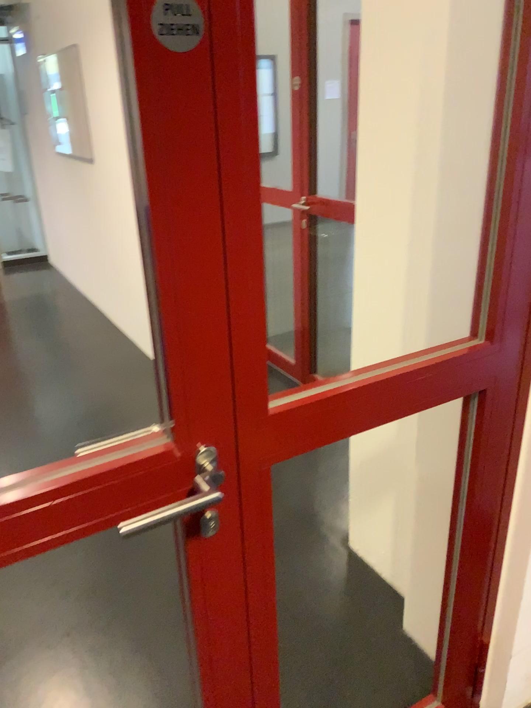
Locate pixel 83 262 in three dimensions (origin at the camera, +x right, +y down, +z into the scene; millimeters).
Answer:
(-1443, -664, 4680)

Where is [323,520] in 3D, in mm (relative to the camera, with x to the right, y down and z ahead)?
(234, 685, 2318)

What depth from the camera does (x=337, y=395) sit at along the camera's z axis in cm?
94

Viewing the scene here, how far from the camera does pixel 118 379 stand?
142 inches

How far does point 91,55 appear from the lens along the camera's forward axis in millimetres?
3828

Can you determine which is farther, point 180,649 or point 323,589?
point 323,589

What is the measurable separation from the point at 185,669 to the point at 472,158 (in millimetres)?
1581

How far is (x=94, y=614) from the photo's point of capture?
194cm

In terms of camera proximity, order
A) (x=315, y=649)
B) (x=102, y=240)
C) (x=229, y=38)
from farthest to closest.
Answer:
(x=102, y=240) > (x=315, y=649) > (x=229, y=38)

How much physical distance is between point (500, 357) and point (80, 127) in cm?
374

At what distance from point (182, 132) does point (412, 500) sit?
4.56 ft

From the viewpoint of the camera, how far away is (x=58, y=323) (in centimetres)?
459

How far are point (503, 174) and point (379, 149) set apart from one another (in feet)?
1.99

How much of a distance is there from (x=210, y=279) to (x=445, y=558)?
1032 mm

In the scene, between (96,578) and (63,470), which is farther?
(96,578)

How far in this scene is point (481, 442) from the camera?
47.5 inches

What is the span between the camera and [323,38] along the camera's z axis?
2.71 meters

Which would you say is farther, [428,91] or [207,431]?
[428,91]

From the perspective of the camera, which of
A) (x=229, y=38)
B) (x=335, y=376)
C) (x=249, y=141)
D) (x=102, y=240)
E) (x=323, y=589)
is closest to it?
(x=229, y=38)

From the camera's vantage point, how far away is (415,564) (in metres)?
1.70

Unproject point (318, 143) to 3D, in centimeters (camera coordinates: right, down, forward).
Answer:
(26, -97, 282)

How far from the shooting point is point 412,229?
4.78 feet

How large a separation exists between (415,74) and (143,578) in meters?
1.81
